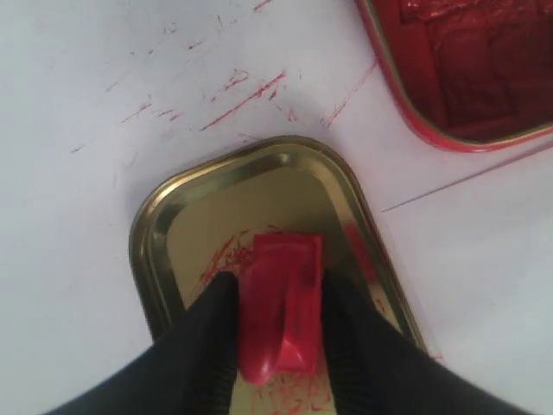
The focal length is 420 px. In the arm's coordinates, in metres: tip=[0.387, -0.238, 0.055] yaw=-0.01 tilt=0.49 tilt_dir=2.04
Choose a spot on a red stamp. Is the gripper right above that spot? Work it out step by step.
Red stamp: at (282, 303)
Where the gripper would land: (281, 301)
Error right in the image ≈ 0.003 m
Error up in the image ≈ 0.002 m
Image right, in the arm's axes = (cos(yaw), sin(yaw)) = (cos(-0.01), sin(-0.01)) = (1.000, -0.010)
Image up, in the arm's axes = (-sin(yaw), cos(yaw)) = (0.010, 1.000)
Move = error right * image right + error up * image up = 0.003 * (1.000, -0.010) + 0.002 * (0.010, 1.000) = (0.003, 0.002) m
New position = tip + move = (0.387, -0.238) + (0.003, 0.002) = (0.390, -0.236) m
Length of the move = sqrt(0.003^2 + 0.002^2) = 0.004 m
Lined up (within 0.02 m)? 0.004 < 0.02, so yes
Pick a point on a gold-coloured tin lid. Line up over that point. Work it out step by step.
Gold-coloured tin lid: at (142, 252)
Where the gripper would land: (281, 301)
Error right in the image ≈ -0.059 m
Error up in the image ≈ 0.010 m
Image right, in the arm's axes = (cos(yaw), sin(yaw)) = (cos(-0.01), sin(-0.01)) = (1.000, -0.010)
Image up, in the arm's axes = (-sin(yaw), cos(yaw)) = (0.010, 1.000)
Move = error right * image right + error up * image up = -0.059 * (1.000, -0.010) + 0.010 * (0.010, 1.000) = (-0.059, 0.011) m
New position = tip + move = (0.387, -0.238) + (-0.059, 0.011) = (0.328, -0.227) m
Length of the move = sqrt((-0.059)^2 + 0.011^2) = 0.060 m
Lined up already (within 0.02 m)? 0.060 >= 0.02, so no
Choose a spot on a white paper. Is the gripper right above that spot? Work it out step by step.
White paper: at (493, 260)
Where the gripper would land: (281, 301)
Error right in the image ≈ 0.065 m
Error up in the image ≈ 0.010 m
Image right, in the arm's axes = (cos(yaw), sin(yaw)) = (cos(-0.01), sin(-0.01)) = (1.000, -0.010)
Image up, in the arm's axes = (-sin(yaw), cos(yaw)) = (0.010, 1.000)
Move = error right * image right + error up * image up = 0.065 * (1.000, -0.010) + 0.010 * (0.010, 1.000) = (0.065, 0.009) m
New position = tip + move = (0.387, -0.238) + (0.065, 0.009) = (0.452, -0.229) m
Length of the move = sqrt(0.065^2 + 0.009^2) = 0.066 m
Lined up (within 0.02 m)? 0.066 >= 0.02, so no
